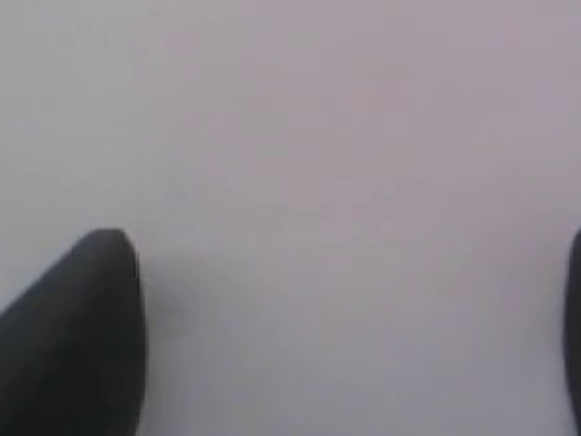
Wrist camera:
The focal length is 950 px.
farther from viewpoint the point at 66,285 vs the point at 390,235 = the point at 390,235
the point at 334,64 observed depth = 147 mm
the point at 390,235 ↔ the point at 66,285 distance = 56 mm
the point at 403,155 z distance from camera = 146 mm
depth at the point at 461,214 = 145 mm
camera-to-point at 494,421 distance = 145 mm
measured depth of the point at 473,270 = 145 mm
